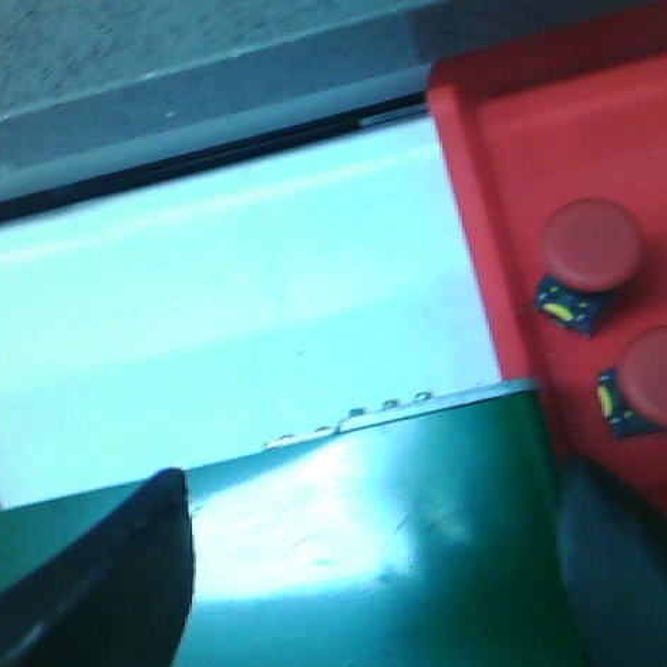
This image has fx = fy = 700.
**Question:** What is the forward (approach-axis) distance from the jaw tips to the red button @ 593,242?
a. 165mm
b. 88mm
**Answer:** a

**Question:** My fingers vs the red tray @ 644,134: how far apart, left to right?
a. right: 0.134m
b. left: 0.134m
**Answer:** a

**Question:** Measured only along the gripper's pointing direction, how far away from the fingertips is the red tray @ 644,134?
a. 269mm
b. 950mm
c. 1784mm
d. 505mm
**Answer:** a

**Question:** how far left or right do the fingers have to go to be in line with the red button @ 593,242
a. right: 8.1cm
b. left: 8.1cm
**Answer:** a

